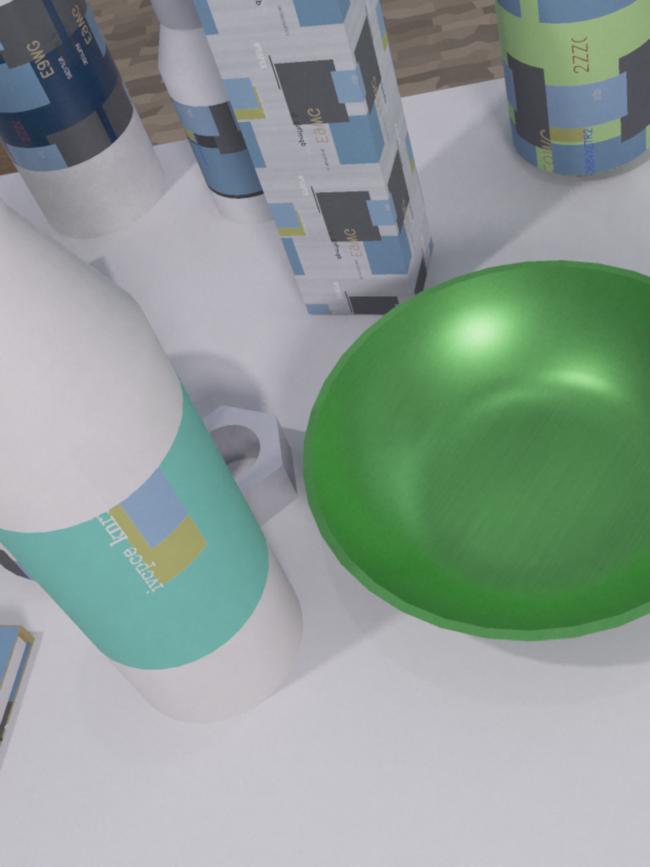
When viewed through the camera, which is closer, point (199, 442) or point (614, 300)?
point (199, 442)

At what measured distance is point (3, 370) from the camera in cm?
21.8

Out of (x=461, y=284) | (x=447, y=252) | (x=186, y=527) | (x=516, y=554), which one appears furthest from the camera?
(x=447, y=252)

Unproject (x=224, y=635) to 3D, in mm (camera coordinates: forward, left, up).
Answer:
(304, 28, -57)

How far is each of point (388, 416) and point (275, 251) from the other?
0.122 m

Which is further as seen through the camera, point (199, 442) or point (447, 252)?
point (447, 252)

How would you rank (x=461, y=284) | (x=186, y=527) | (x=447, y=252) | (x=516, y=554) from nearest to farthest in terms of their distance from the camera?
(x=186, y=527) → (x=516, y=554) → (x=461, y=284) → (x=447, y=252)

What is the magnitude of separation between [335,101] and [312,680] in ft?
0.600

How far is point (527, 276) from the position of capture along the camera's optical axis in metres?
0.370

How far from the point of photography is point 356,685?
1.091 feet

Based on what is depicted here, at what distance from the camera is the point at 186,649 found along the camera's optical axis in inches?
11.79

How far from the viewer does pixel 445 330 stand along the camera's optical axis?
37.8cm

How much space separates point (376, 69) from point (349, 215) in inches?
2.05

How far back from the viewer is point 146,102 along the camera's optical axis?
1.856 metres

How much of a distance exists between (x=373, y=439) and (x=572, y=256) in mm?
118

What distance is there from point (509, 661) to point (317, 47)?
19.5cm

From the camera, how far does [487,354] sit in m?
0.380

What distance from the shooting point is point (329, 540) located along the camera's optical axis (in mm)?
322

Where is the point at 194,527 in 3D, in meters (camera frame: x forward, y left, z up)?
(0.272, 0.033, -0.024)

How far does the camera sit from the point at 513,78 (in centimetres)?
41.9

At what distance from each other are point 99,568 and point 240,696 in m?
0.087

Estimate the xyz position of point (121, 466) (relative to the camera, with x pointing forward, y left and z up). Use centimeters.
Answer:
(24.2, 4.6, -0.7)

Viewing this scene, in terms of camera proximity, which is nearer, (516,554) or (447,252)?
(516,554)
